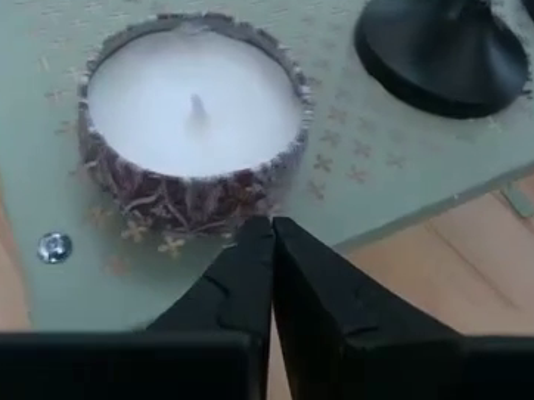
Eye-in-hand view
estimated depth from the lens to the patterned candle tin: 11.9 centimeters
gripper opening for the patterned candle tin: 6.1 centimeters
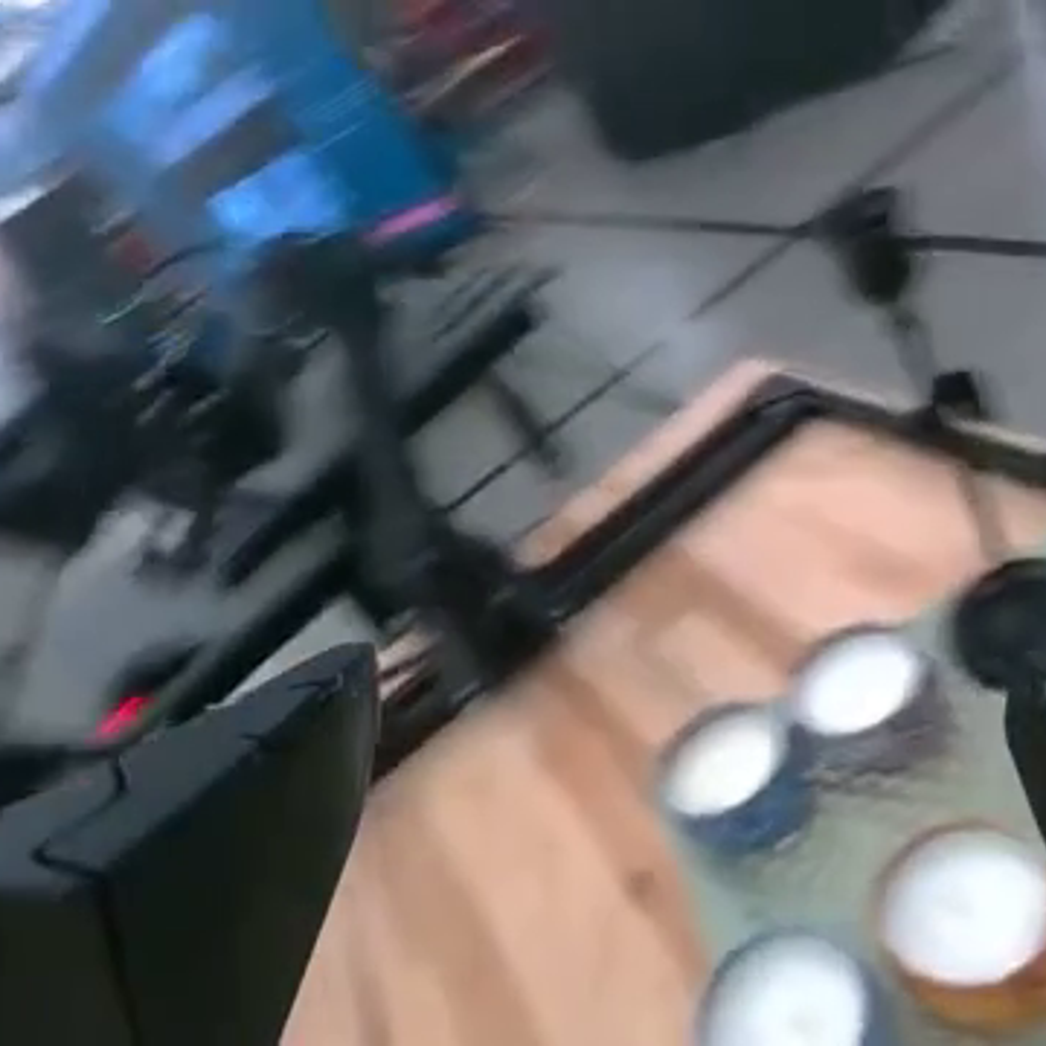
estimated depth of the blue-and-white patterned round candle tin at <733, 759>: 39.2 centimeters
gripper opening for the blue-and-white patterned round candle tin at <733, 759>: 6.1 centimeters
